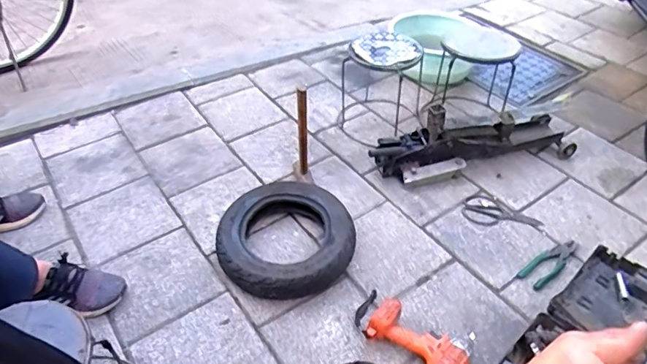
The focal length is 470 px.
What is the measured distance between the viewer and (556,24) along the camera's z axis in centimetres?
204.7

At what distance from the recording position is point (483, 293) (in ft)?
3.59

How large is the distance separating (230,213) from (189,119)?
1.711ft

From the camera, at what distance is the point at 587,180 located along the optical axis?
1351 mm

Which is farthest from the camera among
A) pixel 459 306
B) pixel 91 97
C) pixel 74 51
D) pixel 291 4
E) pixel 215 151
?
pixel 291 4

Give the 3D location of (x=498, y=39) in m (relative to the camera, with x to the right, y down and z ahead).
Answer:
(0.511, -0.415, 1.373)

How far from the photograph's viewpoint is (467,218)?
1.25m

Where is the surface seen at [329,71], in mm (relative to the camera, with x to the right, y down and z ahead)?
(24, -433, 1853)

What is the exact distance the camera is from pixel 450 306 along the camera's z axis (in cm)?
106.7

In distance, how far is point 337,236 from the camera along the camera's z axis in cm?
113.5

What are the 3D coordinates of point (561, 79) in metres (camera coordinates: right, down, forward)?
(0.888, -0.383, 1.756)

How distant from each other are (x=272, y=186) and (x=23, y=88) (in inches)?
44.00

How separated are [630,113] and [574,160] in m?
0.35

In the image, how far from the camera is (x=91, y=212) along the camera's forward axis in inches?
51.31

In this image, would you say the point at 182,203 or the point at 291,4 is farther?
the point at 291,4

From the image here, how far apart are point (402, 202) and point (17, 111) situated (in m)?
1.28

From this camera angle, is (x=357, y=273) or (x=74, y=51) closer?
(x=357, y=273)

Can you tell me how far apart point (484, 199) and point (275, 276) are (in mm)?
631

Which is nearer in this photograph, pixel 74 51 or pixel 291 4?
pixel 74 51

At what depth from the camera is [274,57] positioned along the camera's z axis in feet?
6.05

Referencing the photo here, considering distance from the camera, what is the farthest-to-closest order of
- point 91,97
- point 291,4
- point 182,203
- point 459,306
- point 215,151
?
1. point 291,4
2. point 91,97
3. point 215,151
4. point 182,203
5. point 459,306

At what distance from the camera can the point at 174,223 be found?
4.079 feet

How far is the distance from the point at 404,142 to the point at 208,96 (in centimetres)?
76.9
